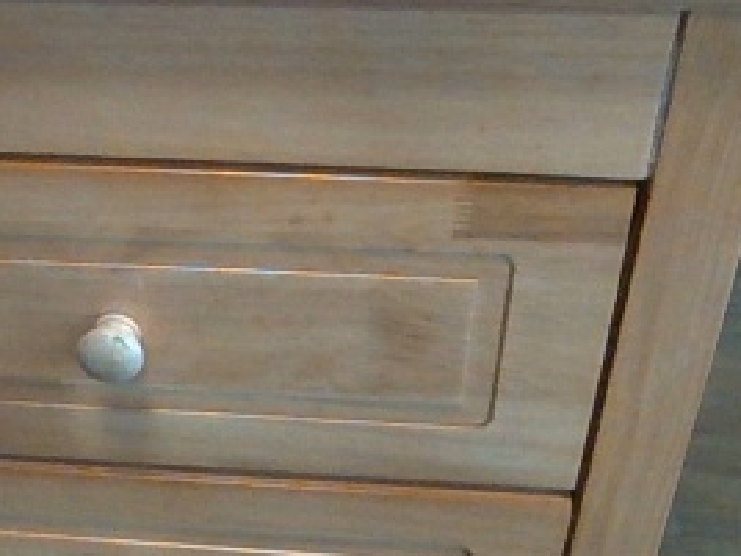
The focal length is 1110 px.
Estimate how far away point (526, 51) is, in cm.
34.9
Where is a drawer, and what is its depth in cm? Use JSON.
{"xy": [333, 327], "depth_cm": 42.0}
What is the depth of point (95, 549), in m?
0.500
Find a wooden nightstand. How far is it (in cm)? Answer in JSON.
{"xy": [247, 183], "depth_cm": 38.8}
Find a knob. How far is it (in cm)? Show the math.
Position in the image: (111, 355)
Edge pixels: (111, 313), (111, 383)
Size in pixels = 383 - 313 = 70 px
Physical size ≈ 2.7 cm
Depth = focal length · physical size / size in pixels = 1110 · 2.7 / 70 = 42.8 cm
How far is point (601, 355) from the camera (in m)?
0.416
